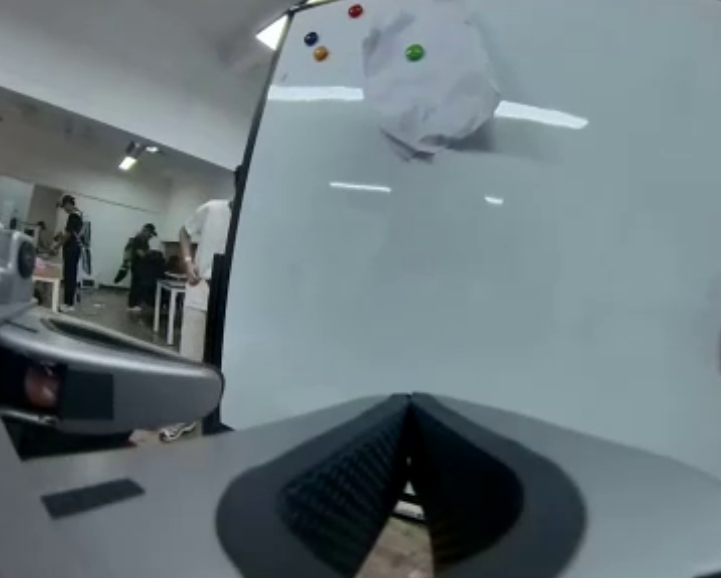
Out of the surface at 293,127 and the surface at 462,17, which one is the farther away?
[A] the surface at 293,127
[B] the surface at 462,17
[A] the surface at 293,127
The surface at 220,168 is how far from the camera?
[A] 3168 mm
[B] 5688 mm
[A] 3168 mm
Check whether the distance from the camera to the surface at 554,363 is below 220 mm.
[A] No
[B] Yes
[A] No
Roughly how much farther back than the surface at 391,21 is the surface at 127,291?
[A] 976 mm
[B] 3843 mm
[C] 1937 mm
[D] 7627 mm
[B] 3843 mm
